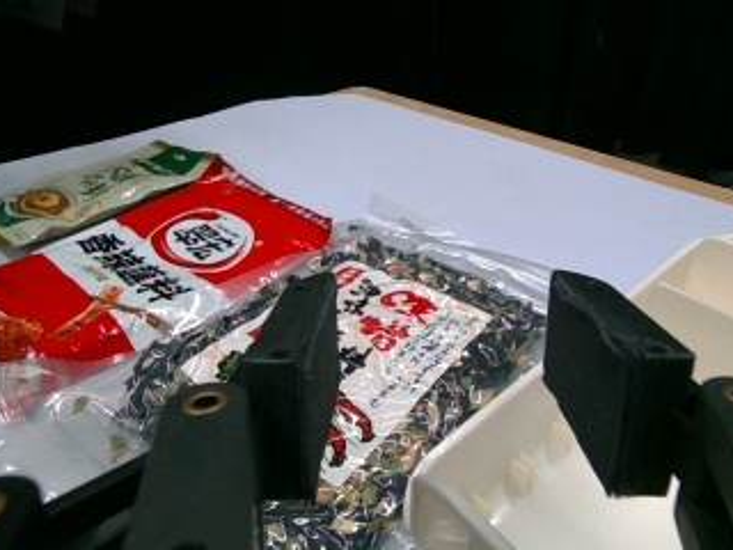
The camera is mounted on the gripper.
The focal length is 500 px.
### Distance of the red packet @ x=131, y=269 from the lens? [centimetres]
Roughly 32.6 centimetres.

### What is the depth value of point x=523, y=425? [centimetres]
Roughly 17.5 centimetres.

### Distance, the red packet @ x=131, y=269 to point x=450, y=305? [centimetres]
Roughly 20.5 centimetres.

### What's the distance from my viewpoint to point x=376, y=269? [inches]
Roughly 11.6 inches.

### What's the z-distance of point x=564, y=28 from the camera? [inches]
Roughly 55.6 inches.

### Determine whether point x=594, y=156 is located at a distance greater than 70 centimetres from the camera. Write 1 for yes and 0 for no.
0

